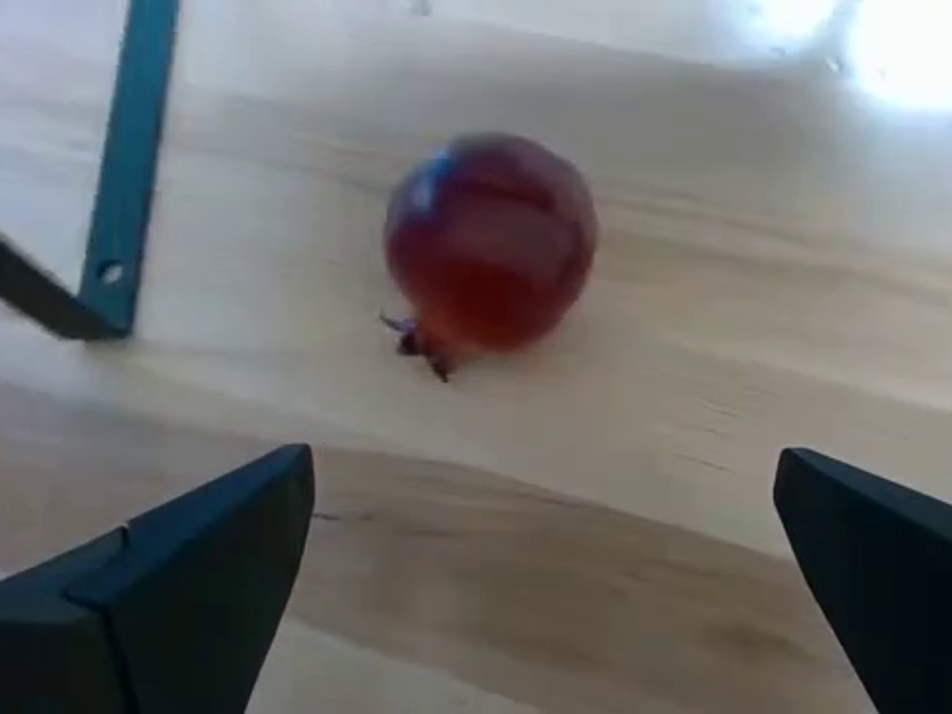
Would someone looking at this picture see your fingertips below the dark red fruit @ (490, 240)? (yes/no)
yes

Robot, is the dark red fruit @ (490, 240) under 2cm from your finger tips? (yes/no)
no

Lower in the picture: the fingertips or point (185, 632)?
point (185, 632)

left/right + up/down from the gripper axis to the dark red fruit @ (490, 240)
left: 0.9cm, up: 3.4cm

